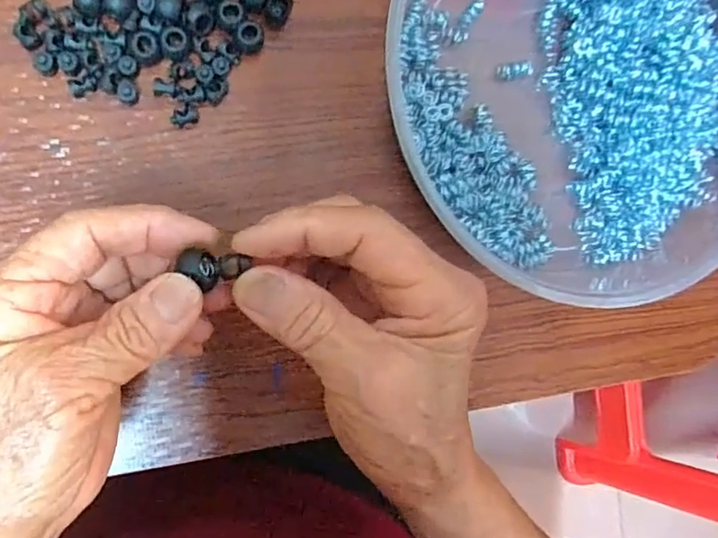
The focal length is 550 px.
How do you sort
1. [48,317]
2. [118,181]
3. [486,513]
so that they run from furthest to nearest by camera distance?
[118,181], [486,513], [48,317]

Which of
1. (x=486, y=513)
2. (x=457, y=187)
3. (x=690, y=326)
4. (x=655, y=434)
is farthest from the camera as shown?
(x=655, y=434)

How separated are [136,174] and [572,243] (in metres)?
0.240

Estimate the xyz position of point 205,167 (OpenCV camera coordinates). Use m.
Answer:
(-0.077, -0.051, 0.267)

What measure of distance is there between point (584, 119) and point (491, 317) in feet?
0.396

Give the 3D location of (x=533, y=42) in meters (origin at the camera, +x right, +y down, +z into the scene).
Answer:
(0.095, -0.126, 0.319)

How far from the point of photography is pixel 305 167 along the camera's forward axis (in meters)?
0.280

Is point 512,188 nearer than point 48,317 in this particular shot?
No

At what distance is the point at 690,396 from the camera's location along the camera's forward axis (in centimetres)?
126.6

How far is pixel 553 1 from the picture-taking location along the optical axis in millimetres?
319

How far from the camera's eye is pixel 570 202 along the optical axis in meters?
0.326

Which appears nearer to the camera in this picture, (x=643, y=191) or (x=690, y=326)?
(x=643, y=191)

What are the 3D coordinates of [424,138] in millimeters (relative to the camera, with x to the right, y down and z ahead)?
(32, -66, 284)

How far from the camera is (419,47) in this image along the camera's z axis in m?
0.292

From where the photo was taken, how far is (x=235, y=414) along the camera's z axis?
0.888 feet

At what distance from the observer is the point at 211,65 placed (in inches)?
10.18

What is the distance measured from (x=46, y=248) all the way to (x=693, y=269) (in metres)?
0.308

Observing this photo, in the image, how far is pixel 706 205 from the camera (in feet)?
1.087

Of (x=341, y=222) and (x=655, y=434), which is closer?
(x=341, y=222)

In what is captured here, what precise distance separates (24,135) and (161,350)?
0.142m

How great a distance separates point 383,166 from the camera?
28.8cm

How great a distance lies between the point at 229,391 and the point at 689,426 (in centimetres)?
129.4

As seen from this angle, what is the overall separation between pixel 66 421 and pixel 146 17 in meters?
0.191
